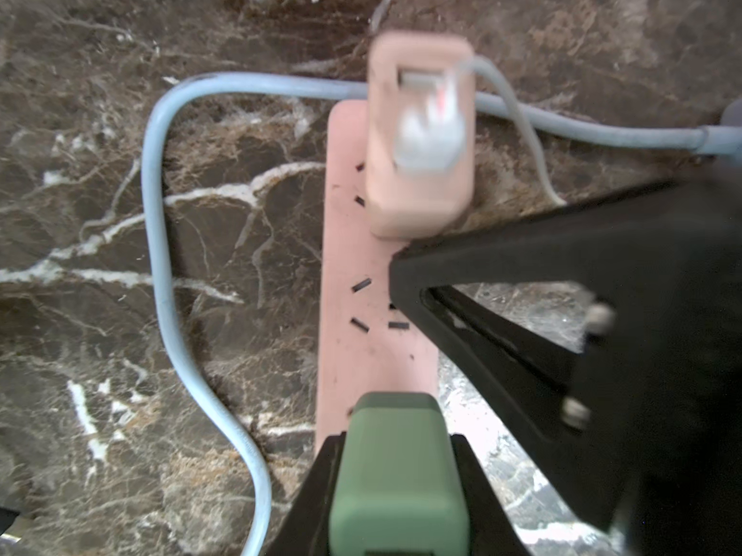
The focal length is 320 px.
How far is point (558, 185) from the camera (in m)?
0.15
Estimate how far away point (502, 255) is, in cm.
7.4
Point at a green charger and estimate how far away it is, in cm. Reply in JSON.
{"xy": [399, 509], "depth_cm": 5.7}
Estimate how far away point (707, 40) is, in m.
0.15
